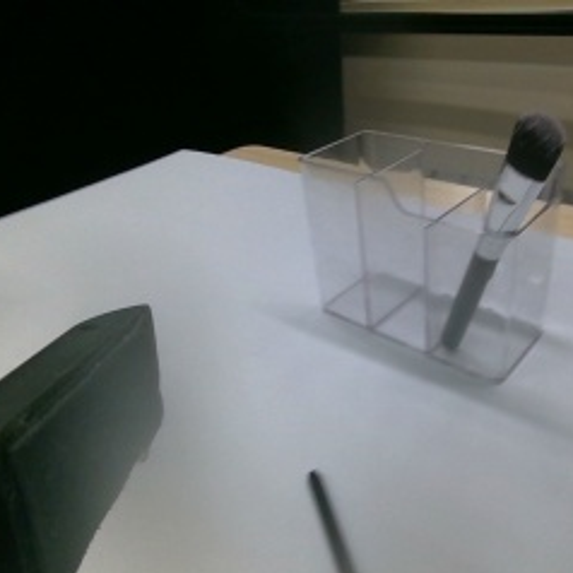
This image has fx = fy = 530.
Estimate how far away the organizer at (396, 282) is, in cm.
29.0
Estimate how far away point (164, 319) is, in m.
0.341
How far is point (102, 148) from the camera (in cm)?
123.7
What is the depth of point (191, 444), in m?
0.250
